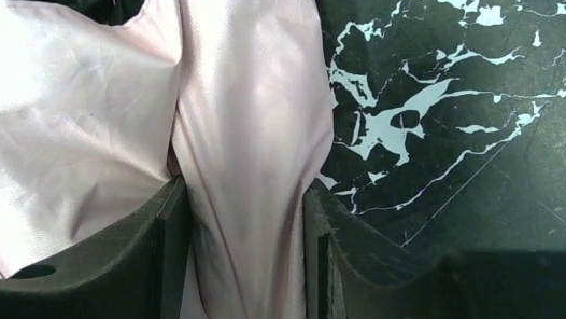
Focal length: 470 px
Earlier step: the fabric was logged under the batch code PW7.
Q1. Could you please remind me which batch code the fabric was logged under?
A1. The fabric was logged under batch code PW7.

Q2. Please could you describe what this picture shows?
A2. A dark gripper is positioned around a fold of pale pink fabric above a black surface with white marbling.

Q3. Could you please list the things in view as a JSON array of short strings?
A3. ["pale pink cloth", "black gripper fingers", "black surface with white marbling"]

Q4. Is the gripper pointing at the point near [243, 61] tightly enough, meaning within 2 centimeters?
A4. No.

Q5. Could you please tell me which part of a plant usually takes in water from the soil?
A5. The roots

Q6. If the hand keeps moving straight where it points, how far until the fingertips are level with the point near [243, 61]?
A6. Approximately 0.9 centimeters.

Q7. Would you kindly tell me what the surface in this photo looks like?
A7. Black with white marble-like veins

